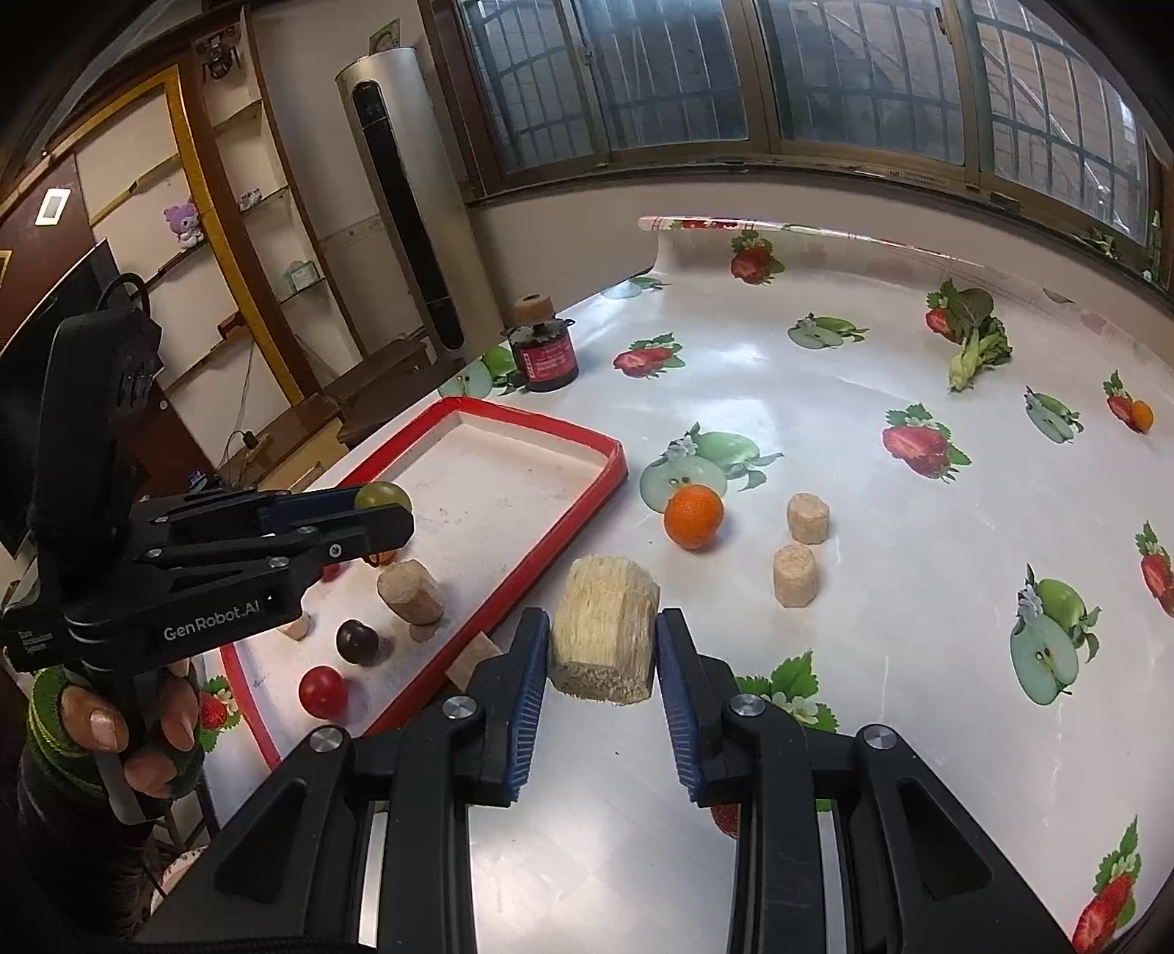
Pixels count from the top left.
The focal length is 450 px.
For a viewer looking at a mirror reflection of this photo, which item sits on the left-hand side, the cut block near (797, 571) or the beige cylindrical chunk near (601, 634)?
The cut block

From the viewpoint of someone standing in front of the camera but facing toward the lens, on which side, left or right, does the cut block near (797, 571) sit relative to the beige cylindrical chunk?
Left

